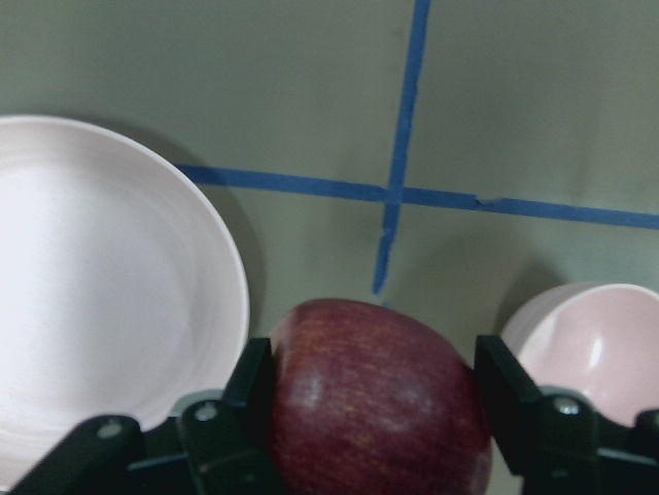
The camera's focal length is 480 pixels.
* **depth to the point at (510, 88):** 292mm
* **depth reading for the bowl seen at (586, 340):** 334mm
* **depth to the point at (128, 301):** 269mm
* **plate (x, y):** (93, 298)
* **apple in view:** Yes
